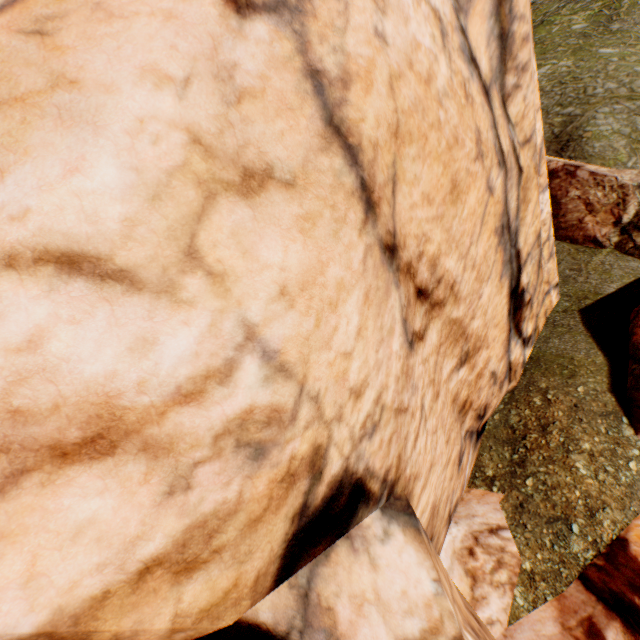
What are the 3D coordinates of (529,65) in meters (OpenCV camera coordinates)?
(3.81, -4.63, 5.82)

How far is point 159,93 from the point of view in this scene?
181 cm

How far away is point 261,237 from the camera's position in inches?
84.5

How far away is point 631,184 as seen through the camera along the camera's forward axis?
1258cm

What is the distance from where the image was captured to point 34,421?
1.46 m

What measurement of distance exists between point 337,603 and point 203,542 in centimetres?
233

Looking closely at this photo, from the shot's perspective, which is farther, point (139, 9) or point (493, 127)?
point (493, 127)

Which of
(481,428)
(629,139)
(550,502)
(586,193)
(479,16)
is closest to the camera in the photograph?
(479,16)

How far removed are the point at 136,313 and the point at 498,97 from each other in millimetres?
6631

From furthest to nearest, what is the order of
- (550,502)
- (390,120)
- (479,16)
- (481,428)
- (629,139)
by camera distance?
(629,139), (481,428), (550,502), (479,16), (390,120)

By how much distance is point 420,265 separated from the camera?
13.3ft

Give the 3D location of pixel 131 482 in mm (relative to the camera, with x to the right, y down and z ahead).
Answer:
(-980, 845, 1663)

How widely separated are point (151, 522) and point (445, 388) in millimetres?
4904

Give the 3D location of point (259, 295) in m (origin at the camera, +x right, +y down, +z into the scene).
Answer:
(-0.40, -0.16, 2.12)

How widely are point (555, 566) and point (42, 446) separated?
9.08 metres

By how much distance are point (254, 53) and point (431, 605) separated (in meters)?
5.29

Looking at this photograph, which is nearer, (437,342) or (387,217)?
(387,217)

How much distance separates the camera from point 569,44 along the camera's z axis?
24484mm

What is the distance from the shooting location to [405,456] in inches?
155

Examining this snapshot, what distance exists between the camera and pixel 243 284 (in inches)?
81.1

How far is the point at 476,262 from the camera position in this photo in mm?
5500

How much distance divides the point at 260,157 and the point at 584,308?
13.2 m

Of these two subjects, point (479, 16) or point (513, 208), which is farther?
point (513, 208)
